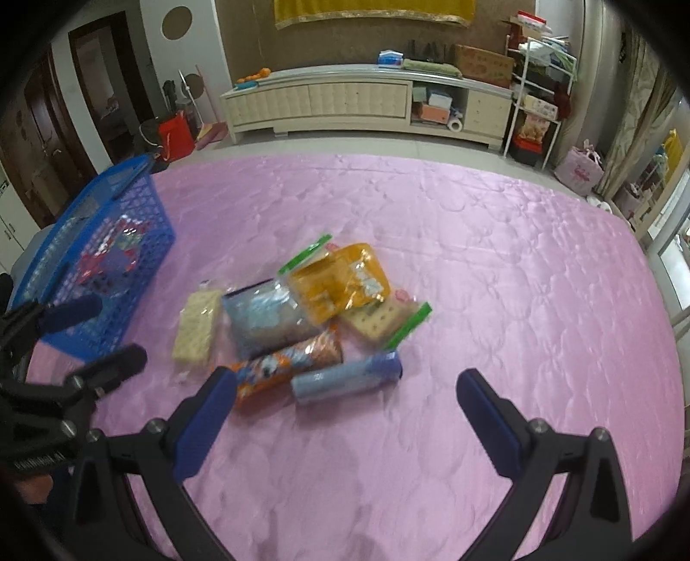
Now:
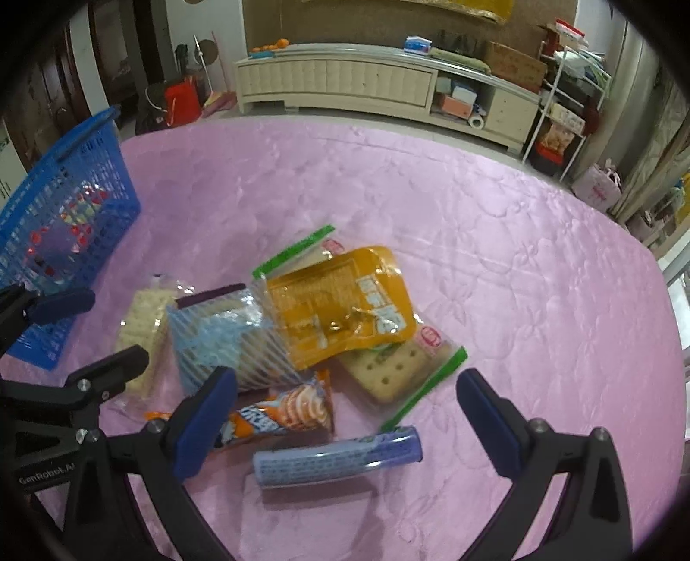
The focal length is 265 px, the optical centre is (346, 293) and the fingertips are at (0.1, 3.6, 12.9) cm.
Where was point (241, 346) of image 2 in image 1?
[278, 314]
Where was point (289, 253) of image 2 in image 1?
[303, 255]
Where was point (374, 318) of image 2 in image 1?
[362, 287]
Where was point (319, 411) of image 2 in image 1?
[332, 348]
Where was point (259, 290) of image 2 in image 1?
[286, 280]
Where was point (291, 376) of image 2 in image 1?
[312, 329]
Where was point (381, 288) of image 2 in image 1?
[365, 268]
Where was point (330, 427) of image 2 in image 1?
[340, 358]
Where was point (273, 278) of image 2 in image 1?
[294, 272]
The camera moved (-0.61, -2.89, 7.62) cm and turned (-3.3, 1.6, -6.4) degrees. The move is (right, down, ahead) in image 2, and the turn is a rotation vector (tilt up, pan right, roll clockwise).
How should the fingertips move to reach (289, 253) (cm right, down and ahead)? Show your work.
Match in image 1: (303, 255)
Lens distortion: small
With the camera's turn undone = (303, 255) rotated by (3.3, -1.6, 6.4) degrees = (300, 234)
Disparity in y = 234 - 253 = -19 px
Pixels from centre = 234 - 293 = -59 px
Depth = (focal length * move down - pixels from centre * move ahead) / disparity = (265 * (-2.89) - (-59) * 7.62) / (-19) = (-765.85 - (-449.58)) / (-19) = -316.27 / (-19) = 16.6 cm
Right of the camera = (x - centre x) * depth / focal length = (289 - 346) * 16.6 / 265 = -3.6 cm
Down from the camera = (y - centre y) * depth / focal length = (253 - 293) * 16.6 / 265 = -2.5 cm
From the fingertips = (right, down, depth) - fingertips = (-3.6, -2.5, 16.6) - (0.1, 3.6, 12.9) = (-3.7, -6.1, 3.7) cm
Between the fingers? no
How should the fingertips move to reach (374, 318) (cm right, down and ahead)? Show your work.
Match in image 1: (362, 287)
Lens distortion: small
With the camera's turn undone = (362, 287) rotated by (3.3, -1.6, 6.4) degrees = (356, 273)
Disparity in y = 273 - 318 = -45 px
Pixels from centre = 273 - 293 = -20 px
Depth = (focal length * move down - pixels from centre * move ahead) / disparity = (265 * (-2.89) - (-20) * 7.62) / (-45) = (-765.85 - (-152.4)) / (-45) = -613.45 / (-45) = 13.6 cm
Right of the camera = (x - centre x) * depth / focal length = (374 - 346) * 13.6 / 265 = 1.4 cm
Down from the camera = (y - centre y) * depth / focal length = (318 - 293) * 13.6 / 265 = 1.3 cm
From the fingertips = (right, down, depth) - fingertips = (1.4, 1.3, 13.6) - (0.1, 3.6, 12.9) = (1.3, -2.3, 0.7) cm
Between the fingers? no
